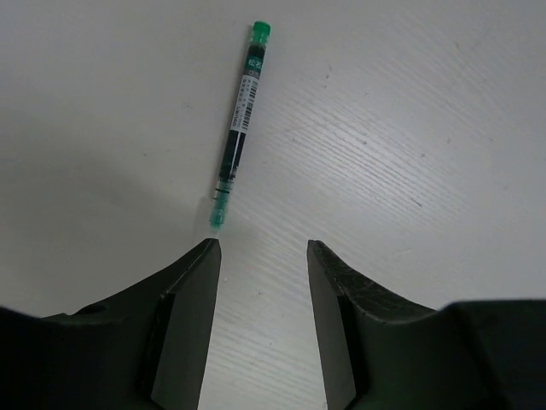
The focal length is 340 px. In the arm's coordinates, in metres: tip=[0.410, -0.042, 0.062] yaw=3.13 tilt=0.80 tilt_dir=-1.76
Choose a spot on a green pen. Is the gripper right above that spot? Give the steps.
Green pen: at (239, 128)
Where the gripper would land: (250, 229)
Gap right in the picture ≈ -0.007 m
Gap up in the picture ≈ 0.057 m
Picture right, in the arm's axes = (cos(yaw), sin(yaw)) = (cos(3.13), sin(3.13)) = (-1.000, 0.012)
Picture up, in the arm's axes = (-sin(yaw), cos(yaw)) = (-0.012, -1.000)
Move = gap right × picture right + gap up × picture up = -0.007 × (-1.000, 0.012) + 0.057 × (-0.012, -1.000) = (0.006, -0.057) m
Goal = tip + move = (0.410, -0.042) + (0.006, -0.057) = (0.416, -0.099) m
Length of the move = √(0.006² + (-0.057)²) = 0.057 m
Lined up (within 0.02 m)? 0.057 ≥ 0.02, so no
